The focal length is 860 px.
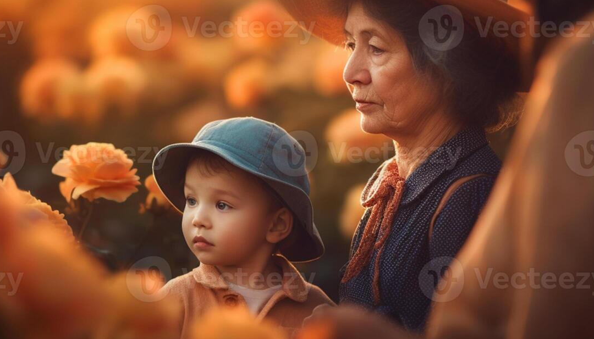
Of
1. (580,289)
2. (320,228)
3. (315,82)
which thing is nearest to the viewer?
(580,289)

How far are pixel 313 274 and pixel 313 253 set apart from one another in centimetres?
37

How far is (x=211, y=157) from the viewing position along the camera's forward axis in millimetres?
2232

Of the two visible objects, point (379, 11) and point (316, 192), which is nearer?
point (379, 11)

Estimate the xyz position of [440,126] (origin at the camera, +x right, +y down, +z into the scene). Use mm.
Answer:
(356, -106, 2159)

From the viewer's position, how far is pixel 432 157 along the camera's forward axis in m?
2.09

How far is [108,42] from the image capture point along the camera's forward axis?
322 centimetres

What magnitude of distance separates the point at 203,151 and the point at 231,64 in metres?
1.53

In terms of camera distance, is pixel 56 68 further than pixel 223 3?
No

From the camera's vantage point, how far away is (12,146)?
2.97 m

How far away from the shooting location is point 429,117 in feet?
7.11

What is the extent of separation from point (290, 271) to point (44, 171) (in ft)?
3.33

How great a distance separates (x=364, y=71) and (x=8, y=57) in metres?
1.78

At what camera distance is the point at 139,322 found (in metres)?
0.97

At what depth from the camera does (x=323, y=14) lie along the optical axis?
8.20 feet

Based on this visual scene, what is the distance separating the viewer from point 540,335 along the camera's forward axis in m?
0.92

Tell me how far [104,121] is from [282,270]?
1.11 m

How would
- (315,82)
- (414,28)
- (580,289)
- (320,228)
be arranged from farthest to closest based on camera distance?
(315,82) → (320,228) → (414,28) → (580,289)

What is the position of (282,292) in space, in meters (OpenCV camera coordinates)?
(-0.04, 0.32, 2.23)

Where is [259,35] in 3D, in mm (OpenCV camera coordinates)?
(-157, -565, 3630)

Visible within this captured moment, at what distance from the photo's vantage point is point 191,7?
3.93 metres

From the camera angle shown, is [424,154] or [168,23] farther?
[168,23]

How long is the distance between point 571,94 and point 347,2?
145 cm
